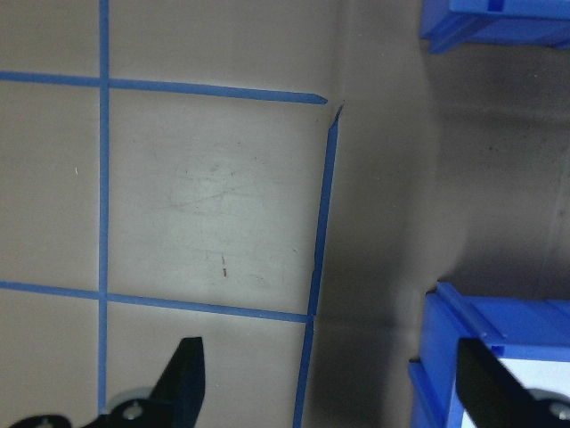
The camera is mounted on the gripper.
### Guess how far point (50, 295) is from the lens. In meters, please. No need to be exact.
That's 0.47 m.

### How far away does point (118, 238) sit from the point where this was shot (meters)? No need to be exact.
Depth: 0.46 m.

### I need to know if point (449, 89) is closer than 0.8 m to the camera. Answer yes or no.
yes

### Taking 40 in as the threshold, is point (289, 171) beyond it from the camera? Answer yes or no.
no

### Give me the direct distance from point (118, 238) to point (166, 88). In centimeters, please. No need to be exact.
17 cm

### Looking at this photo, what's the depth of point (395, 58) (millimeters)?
Roughly 404 mm.

